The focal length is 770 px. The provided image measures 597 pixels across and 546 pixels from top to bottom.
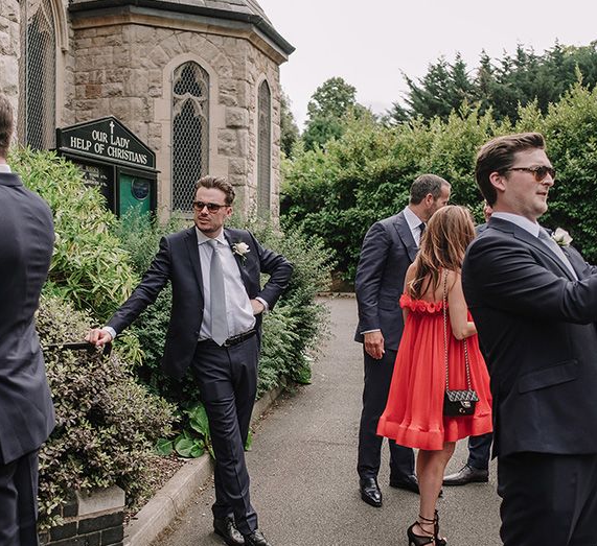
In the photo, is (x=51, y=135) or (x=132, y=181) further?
(x=51, y=135)

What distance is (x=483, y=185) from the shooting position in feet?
9.62

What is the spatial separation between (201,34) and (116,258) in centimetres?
829

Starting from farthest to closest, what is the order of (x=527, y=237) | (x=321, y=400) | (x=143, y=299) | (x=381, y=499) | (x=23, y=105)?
(x=23, y=105) → (x=321, y=400) → (x=381, y=499) → (x=143, y=299) → (x=527, y=237)

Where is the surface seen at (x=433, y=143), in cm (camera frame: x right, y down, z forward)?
(351, -337, 1993)

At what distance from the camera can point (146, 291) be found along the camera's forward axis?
4499 mm

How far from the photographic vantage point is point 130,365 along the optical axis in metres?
5.56

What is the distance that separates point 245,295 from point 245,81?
369 inches

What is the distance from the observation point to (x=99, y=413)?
4.28 meters

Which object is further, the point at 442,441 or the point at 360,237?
the point at 360,237

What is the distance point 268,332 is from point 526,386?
511cm

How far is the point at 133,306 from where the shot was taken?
433 centimetres

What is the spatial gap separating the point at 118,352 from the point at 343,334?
8.40 m

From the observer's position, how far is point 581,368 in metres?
2.66

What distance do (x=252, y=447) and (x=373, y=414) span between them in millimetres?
1682

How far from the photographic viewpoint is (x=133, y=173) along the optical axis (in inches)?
351

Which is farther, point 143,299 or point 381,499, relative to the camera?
point 381,499

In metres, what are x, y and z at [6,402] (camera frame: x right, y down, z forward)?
(-0.97, 0.43, 2.57)

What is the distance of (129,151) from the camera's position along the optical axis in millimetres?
8914

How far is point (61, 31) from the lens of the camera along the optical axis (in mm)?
12863

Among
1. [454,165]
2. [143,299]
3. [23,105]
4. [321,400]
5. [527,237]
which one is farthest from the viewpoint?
[454,165]

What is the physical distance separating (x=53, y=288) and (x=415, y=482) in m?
2.99

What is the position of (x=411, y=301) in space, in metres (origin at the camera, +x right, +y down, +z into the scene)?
(0.71, 0.18, 4.78)
